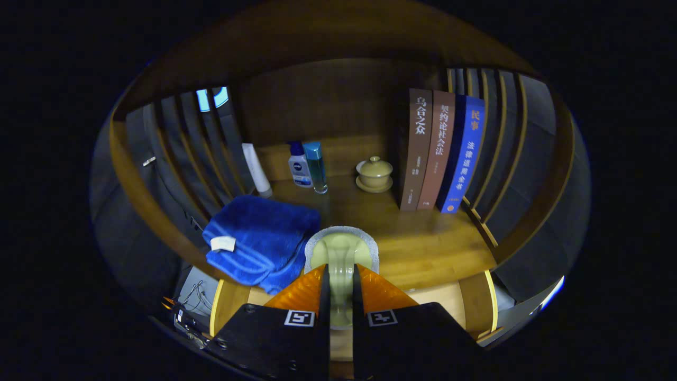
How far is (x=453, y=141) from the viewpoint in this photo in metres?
0.23

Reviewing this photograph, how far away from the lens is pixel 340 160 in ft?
1.47

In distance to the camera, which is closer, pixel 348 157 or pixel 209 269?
pixel 209 269

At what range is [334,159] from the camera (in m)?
0.45

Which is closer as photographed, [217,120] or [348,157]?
[217,120]

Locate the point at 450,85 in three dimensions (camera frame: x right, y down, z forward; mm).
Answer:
(264, -312, 266)

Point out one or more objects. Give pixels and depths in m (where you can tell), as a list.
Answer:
- lidded teacup (374, 173): 0.361 m
- pale green pouch (341, 254)

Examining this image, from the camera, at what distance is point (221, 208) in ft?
0.96

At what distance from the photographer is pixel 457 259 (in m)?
0.23

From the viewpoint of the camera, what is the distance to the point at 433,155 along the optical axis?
0.831 ft

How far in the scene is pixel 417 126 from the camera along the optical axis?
0.22 meters

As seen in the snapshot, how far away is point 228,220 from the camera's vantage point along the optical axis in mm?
257

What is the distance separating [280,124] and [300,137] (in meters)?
0.07

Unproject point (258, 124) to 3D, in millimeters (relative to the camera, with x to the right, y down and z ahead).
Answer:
(-216, -218, 372)

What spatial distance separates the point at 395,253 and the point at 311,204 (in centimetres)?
22.3

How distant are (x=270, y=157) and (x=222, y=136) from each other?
0.535 ft

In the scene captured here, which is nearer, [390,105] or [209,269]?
[209,269]

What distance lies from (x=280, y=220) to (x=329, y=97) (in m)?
0.32
